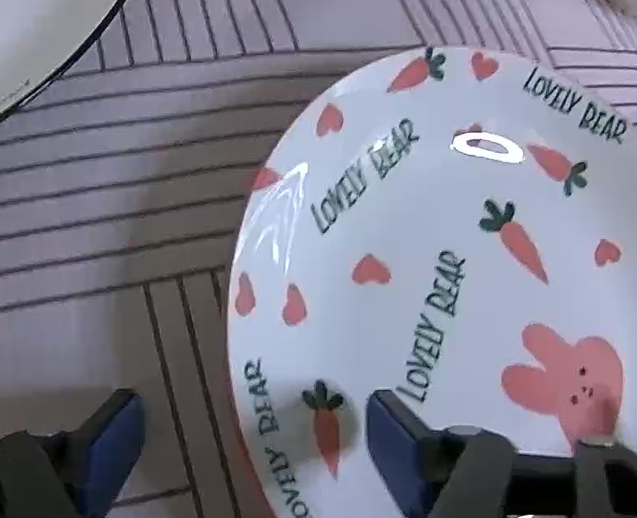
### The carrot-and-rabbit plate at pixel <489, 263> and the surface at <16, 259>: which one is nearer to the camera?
the surface at <16, 259>

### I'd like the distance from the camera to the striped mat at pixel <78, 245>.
about 16.7 cm

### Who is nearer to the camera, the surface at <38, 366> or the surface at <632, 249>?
the surface at <38, 366>

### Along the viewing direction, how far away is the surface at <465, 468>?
about 9.0 cm

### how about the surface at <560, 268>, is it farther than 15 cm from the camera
yes

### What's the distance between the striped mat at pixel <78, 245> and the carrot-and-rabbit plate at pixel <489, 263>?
about 13.5 cm

